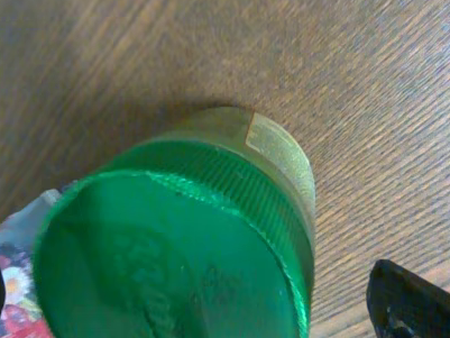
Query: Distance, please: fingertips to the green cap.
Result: 0.024 metres.
